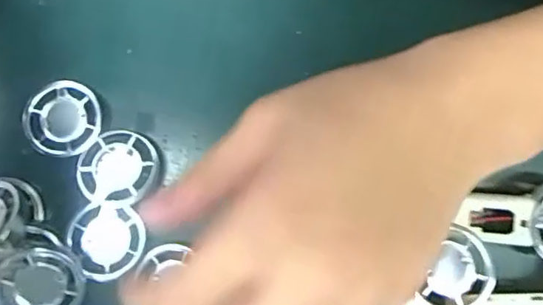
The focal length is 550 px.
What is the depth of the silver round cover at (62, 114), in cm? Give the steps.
Endpoints: (21, 119), (102, 118)
Physical span ≈ 4.2 cm
Apparent span = √((102 - 21)² + (119 - 118)²) = 81 px
Distance from the camera = focal length · physical span / apparent span = 550 · 4.2 / 81 = 28.5 cm
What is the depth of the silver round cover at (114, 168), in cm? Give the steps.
Endpoints: (76, 167), (163, 167)
Physical span ≈ 4.4 cm
Apparent span = 163 - 76 = 87 px
Distance from the camera = focal length · physical span / apparent span = 550 · 4.4 / 87 = 27.8 cm
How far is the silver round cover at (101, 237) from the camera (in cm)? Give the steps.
Endpoints: (66, 238), (146, 238)
Physical span ≈ 4.0 cm
Apparent span = 146 - 66 = 80 px
Distance from the camera = focal length · physical span / apparent span = 550 · 4.0 / 80 = 27.5 cm
